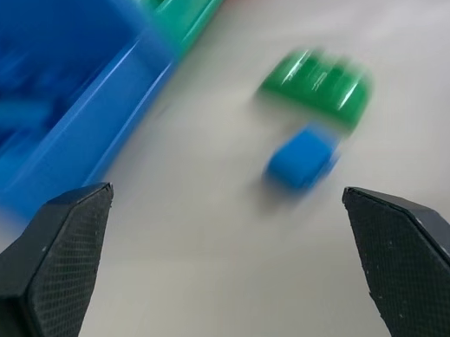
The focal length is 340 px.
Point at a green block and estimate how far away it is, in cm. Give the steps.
Location: (331, 87)
Edges: (279, 63), (367, 103)
Size in pixels = √((367 − 279)² + (103 − 63)²) = 97 px
True size ≈ 5.9 cm
Depth = focal length × true size ÷ size in pixels = 340 × 5.9 ÷ 97 = 20.7 cm
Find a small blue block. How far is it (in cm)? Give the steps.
Location: (304, 158)
Edges: (289, 141), (320, 177)
Size in pixels = √((320 − 289)² + (177 − 141)²) = 48 px
True size ≈ 2.4 cm
Depth = focal length × true size ÷ size in pixels = 340 × 2.4 ÷ 48 = 17.0 cm
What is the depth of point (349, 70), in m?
0.206
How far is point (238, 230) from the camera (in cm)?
16.0
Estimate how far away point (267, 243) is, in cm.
15.4
